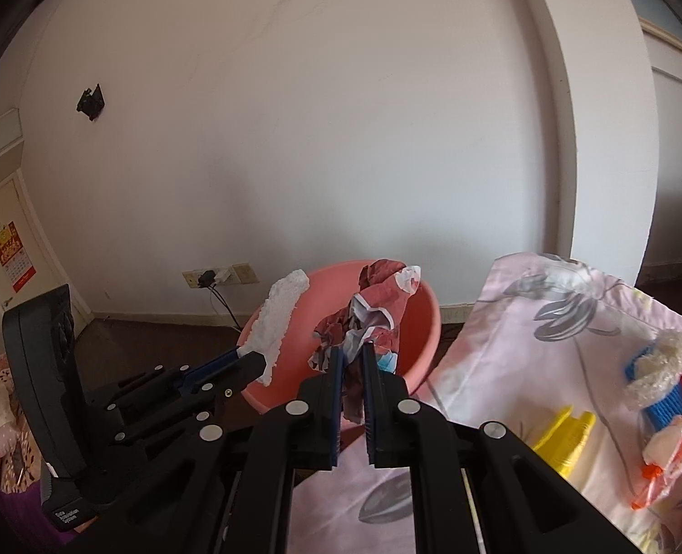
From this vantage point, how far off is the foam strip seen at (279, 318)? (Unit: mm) 217 millimeters
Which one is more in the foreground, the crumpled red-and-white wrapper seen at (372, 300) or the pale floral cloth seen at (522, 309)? the crumpled red-and-white wrapper
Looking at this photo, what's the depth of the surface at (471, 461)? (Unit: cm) 6.0 centimeters
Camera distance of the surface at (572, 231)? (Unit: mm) 468 millimeters
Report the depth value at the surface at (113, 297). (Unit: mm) 1679 millimeters
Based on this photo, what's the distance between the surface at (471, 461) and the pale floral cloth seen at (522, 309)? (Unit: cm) 23.9 centimeters
